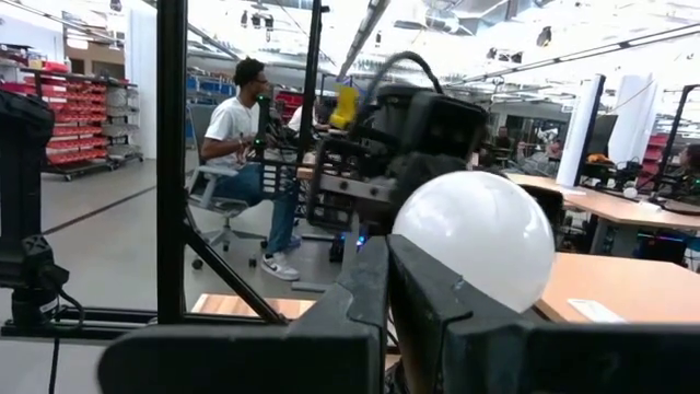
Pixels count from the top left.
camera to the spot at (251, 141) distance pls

2.161 m

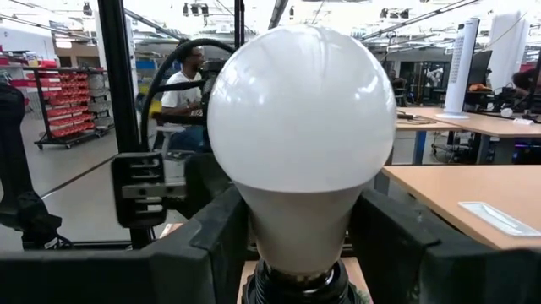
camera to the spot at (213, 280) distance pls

0.061 m

